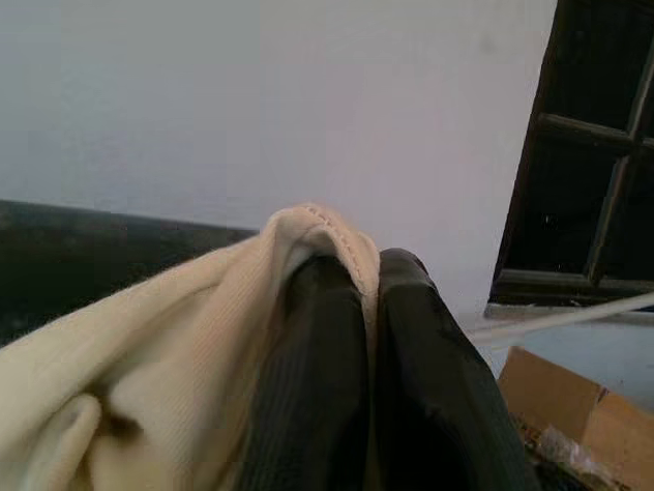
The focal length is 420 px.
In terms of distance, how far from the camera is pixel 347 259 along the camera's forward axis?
7.7cm

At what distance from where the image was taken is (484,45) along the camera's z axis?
0.58m

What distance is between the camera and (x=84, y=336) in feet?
0.25

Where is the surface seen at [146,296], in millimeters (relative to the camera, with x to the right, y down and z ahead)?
(-34, 10, 79)

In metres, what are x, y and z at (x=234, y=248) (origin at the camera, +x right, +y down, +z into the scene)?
(-0.019, 0.000, 0.087)

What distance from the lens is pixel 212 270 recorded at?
0.08 m

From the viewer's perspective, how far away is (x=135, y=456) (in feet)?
0.23

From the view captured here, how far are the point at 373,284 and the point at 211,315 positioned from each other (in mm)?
30

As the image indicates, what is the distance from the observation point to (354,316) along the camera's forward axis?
0.218 feet

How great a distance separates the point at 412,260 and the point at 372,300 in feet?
0.06

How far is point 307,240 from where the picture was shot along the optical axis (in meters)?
0.08

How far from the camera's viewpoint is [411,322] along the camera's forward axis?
0.07 meters

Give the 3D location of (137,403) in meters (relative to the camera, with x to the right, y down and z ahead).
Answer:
(-0.032, 0.027, 0.072)

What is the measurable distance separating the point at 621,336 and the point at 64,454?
1.05 m

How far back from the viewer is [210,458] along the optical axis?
0.236 ft

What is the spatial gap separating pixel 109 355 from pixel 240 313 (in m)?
0.02

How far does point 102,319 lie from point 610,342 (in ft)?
3.39
